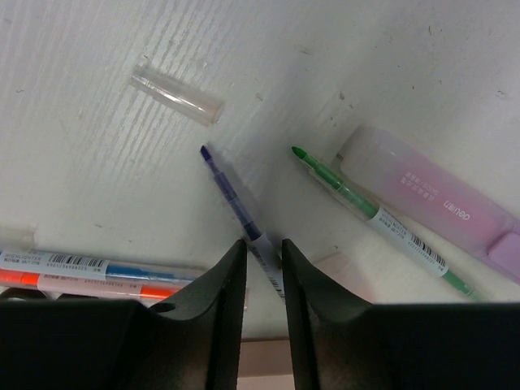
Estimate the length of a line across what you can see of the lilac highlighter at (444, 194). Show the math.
Actual span ≈ 2.3 cm
Edge pixels: (425, 225), (456, 178)
Apparent span = √((456 - 425)² + (225 - 178)²) = 56 px
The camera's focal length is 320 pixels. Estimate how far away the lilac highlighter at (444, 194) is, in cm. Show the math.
Distance = focal length × actual span / apparent span = 320 × 2.3 / 56 = 13.1 cm
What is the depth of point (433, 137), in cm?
13.0
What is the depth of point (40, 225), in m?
0.146
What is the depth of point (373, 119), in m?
0.127
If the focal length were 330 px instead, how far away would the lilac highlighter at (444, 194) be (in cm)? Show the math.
Distance = focal length × actual span / apparent span = 330 × 2.3 / 56 = 13.6 cm
